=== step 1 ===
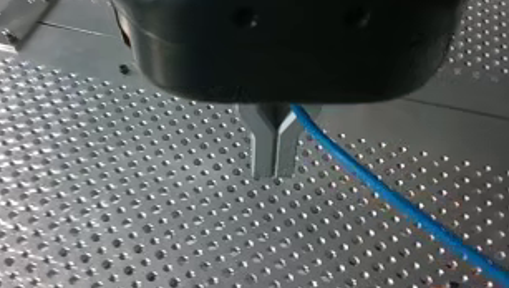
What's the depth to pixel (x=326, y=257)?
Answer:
about 43.5 cm
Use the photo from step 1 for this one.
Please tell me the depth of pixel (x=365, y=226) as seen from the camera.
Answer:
about 45.4 cm
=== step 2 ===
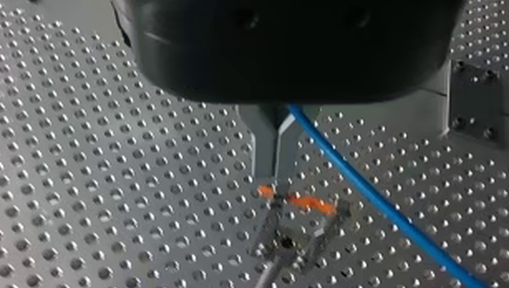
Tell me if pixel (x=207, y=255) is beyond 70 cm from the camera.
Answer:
no
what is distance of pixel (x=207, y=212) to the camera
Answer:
about 38.4 cm
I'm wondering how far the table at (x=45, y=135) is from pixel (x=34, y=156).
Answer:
about 2.0 cm
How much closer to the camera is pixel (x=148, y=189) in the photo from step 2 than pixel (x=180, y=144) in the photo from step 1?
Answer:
11.6 cm
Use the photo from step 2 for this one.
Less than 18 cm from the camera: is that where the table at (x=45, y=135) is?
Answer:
no
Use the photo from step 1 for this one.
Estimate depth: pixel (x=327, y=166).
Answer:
about 48.9 cm
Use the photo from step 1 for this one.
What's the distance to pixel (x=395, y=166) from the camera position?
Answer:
about 49.3 cm
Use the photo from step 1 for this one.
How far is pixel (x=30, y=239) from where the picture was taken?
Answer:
about 43.4 cm
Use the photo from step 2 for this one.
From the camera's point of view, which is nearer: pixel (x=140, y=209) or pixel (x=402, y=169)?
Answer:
pixel (x=140, y=209)
